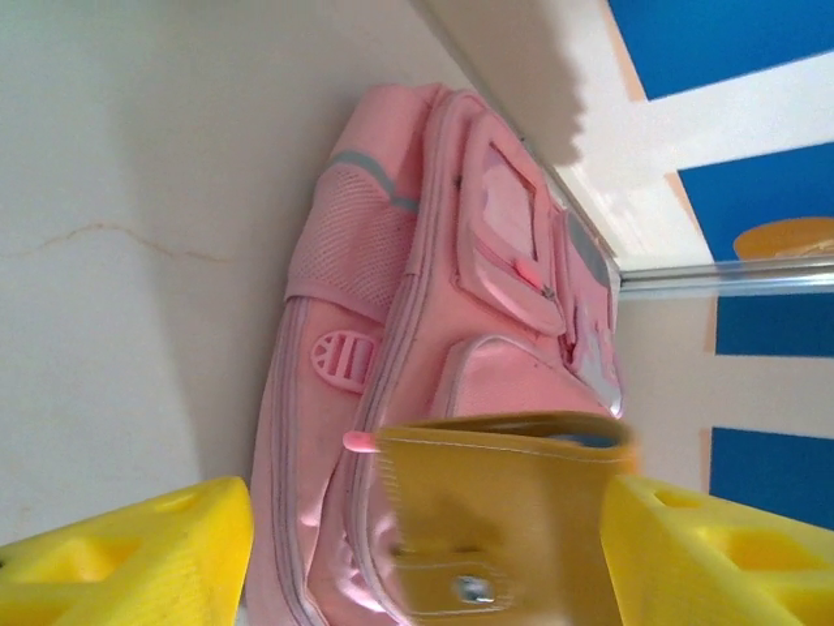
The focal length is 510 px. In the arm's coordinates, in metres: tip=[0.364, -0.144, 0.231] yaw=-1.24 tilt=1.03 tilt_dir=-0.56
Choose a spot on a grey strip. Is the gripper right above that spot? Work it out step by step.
Grey strip: pixel (352, 157)
Going straight down, the gripper lands at: (46, 422)
Error right in the picture ≈ 0.133 m
Error up in the picture ≈ 0.149 m
Picture right, in the arm's axes = (cos(yaw), sin(yaw)) = (cos(-1.24), sin(-1.24)) = (0.325, -0.946)
Picture up, in the arm's axes = (-sin(yaw), cos(yaw)) = (0.946, 0.325)
Move = error right · picture right + error up · picture up = 0.133 · (0.325, -0.946) + 0.149 · (0.946, 0.325) = (0.184, -0.077) m
Goal = tip + move = (0.364, -0.144) + (0.184, -0.077) = (0.548, -0.221) m
Distance to move = √(0.184² + (-0.077)²) = 0.199 m
Lined up (within 0.02 m)? 0.199 ≥ 0.02, so no
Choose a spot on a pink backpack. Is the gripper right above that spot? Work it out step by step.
Pink backpack: pixel (450, 294)
Going straight down, the gripper lands at: (46, 422)
Error right in the picture ≈ 0.170 m
Error up in the picture ≈ 0.065 m
Picture right, in the arm's axes = (cos(yaw), sin(yaw)) = (cos(-1.24), sin(-1.24)) = (0.325, -0.946)
Picture up, in the arm's axes = (-sin(yaw), cos(yaw)) = (0.946, 0.325)
Move = error right · picture right + error up · picture up = 0.170 · (0.325, -0.946) + 0.065 · (0.946, 0.325) = (0.117, -0.140) m
Goal = tip + move = (0.364, -0.144) + (0.117, -0.140) = (0.481, -0.284) m
Distance to move = √(0.117² + (-0.140)²) = 0.182 m
Lined up (within 0.02 m)? 0.182 ≥ 0.02, so no
